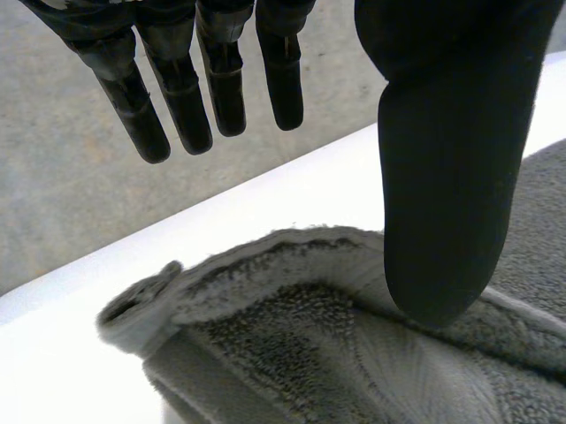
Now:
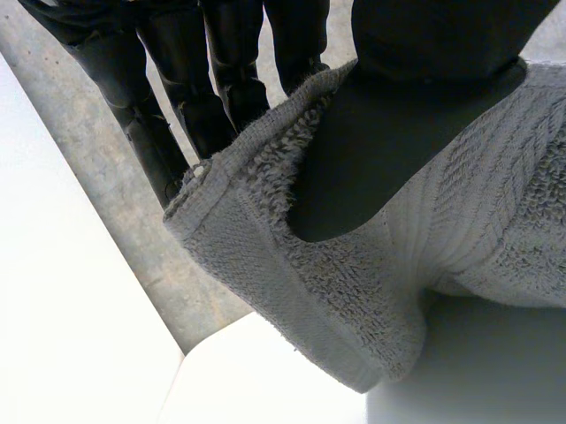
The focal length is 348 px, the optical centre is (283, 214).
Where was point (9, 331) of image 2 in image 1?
out of view
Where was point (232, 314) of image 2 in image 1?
[50, 261]
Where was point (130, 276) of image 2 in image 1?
out of view
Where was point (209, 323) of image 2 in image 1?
[20, 272]
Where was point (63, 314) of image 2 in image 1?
out of view
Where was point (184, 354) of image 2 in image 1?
out of view
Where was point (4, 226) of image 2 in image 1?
out of view
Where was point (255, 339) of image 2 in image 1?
[70, 288]
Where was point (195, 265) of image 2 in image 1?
[0, 205]
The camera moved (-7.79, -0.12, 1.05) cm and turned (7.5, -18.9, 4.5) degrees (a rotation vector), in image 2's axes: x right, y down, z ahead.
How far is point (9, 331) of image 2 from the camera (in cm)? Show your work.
Match in image 1: out of view, so can't triangulate
Estimated depth ~ 32.2 cm
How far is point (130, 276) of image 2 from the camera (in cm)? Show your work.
Match in image 1: out of view, so can't triangulate
Estimated depth ~ 58.8 cm
